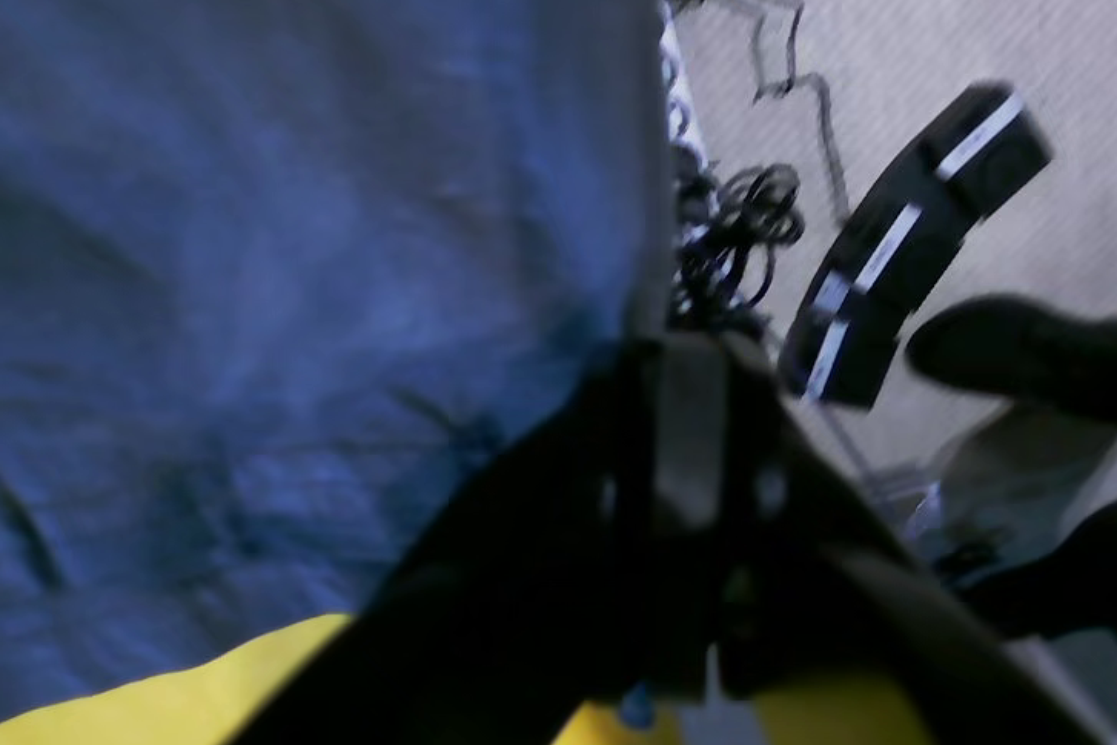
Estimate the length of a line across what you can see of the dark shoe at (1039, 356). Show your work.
True span ≈ 11.0 cm
Endpoints: (1031, 402), (1049, 308)
Span in the image = √((1049 - 1031)² + (402 - 308)²) = 96 px
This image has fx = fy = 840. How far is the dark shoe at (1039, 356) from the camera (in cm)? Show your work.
Distance = focal length · true span / span in the image = 840 · 11.0 / 96 = 96.2 cm
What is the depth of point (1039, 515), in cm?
106.0
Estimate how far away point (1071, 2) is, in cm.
83.7
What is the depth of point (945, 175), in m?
0.868
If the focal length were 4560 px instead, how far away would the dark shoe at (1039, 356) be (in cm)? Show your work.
Distance = focal length · true span / span in the image = 4560 · 11.0 / 96 = 522.5 cm
